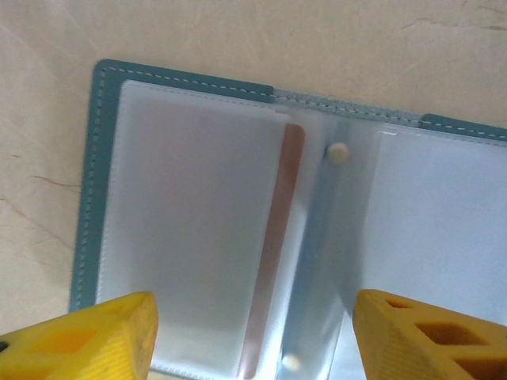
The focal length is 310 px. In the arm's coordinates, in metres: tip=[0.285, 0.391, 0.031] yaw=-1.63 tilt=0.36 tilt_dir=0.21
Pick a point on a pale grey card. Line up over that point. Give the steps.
Pale grey card: at (198, 237)
Spot straight below the gripper: (257, 293)
Error right in the image ≈ -0.019 m
Error up in the image ≈ 0.019 m
Image right, in the arm's axes = (cos(yaw), sin(yaw)) = (cos(-1.63), sin(-1.63)) = (-0.059, -0.998)
Image up, in the arm's axes = (-sin(yaw), cos(yaw)) = (0.998, -0.059)
Move = error right * image right + error up * image up = -0.019 * (-0.059, -0.998) + 0.019 * (0.998, -0.059) = (0.020, 0.018) m
Target = tip + move = (0.285, 0.391) + (0.020, 0.018) = (0.305, 0.409) m
Length of the move = sqrt(0.020^2 + 0.018^2) = 0.027 m
Lined up already (within 0.02 m)? 0.027 >= 0.02, so no
